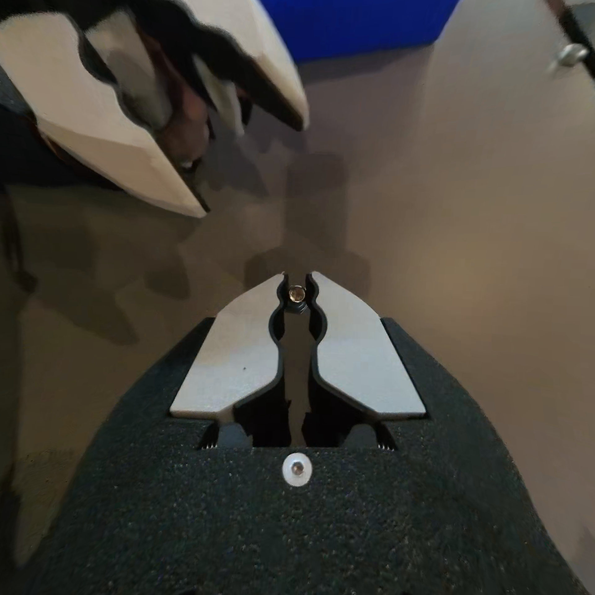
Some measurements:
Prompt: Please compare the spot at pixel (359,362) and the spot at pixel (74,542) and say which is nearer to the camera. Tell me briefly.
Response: the spot at pixel (74,542)

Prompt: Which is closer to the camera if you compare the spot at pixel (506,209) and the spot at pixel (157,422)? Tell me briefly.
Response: The spot at pixel (157,422), I think.

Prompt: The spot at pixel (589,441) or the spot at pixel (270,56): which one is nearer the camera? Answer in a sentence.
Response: It's the spot at pixel (270,56).

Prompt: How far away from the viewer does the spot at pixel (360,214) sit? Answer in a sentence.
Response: That's 20.3 centimetres.

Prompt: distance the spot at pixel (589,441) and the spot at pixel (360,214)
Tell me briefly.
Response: 22.1 centimetres

